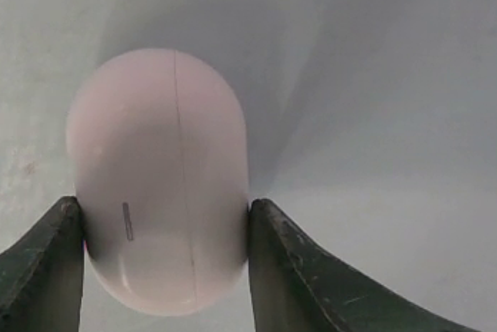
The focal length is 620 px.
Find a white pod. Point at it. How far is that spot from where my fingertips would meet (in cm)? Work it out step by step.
Where the fingertips would meet: at (166, 211), depth ≈ 14.9 cm
White pod: at (157, 139), depth ≈ 13.1 cm
Ahead = object depth − fingertip depth = 13.1 − 14.9 = -1.8 cm
Right of the fingertips ≈ -0.2 cm
Down from the fingertips ≈ -1.7 cm
Distance = √(ahead² + right² + down²) = √((-1.8)² + (-0.2)² + (-1.7)²) = 2.5 cm
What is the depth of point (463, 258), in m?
0.166
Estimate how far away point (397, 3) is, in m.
0.136
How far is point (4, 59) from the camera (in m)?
0.146
